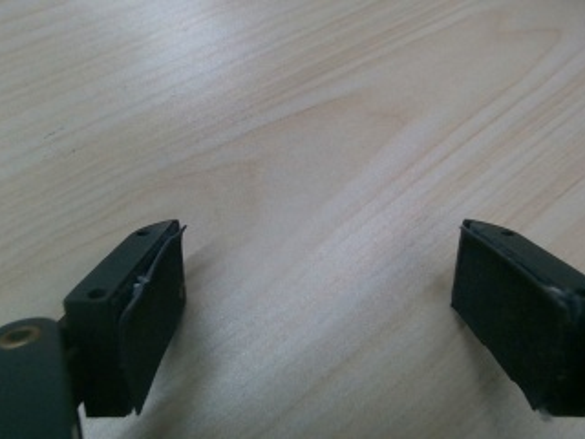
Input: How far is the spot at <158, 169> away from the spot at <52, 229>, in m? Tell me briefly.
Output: Somewhere around 0.035 m.
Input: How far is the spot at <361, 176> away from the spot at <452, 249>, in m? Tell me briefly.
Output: Somewhere around 0.034 m.
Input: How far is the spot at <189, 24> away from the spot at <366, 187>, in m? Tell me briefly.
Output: Somewhere around 0.096 m.
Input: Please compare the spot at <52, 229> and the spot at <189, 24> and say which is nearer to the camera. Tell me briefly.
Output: The spot at <52, 229>, it seems.
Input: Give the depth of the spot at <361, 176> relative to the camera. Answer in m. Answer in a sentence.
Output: Its depth is about 0.124 m.
